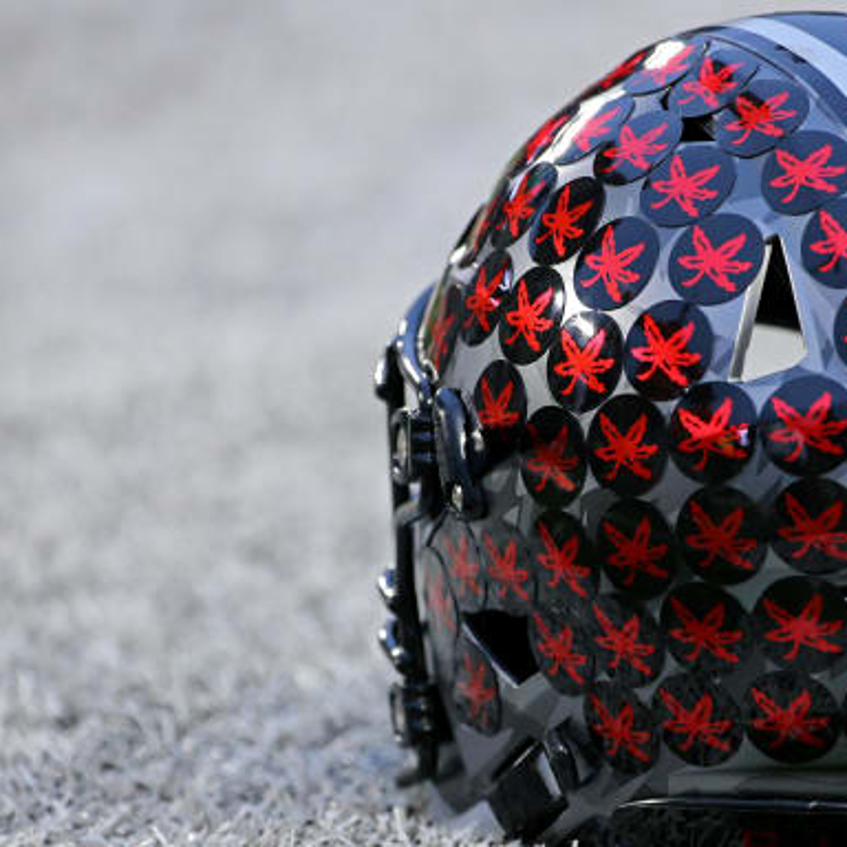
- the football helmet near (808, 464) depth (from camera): 0.64 meters.
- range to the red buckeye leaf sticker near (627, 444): 0.66 meters.
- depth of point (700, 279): 0.65 meters.
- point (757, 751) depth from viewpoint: 0.66 meters.
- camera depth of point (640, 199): 0.67 meters.
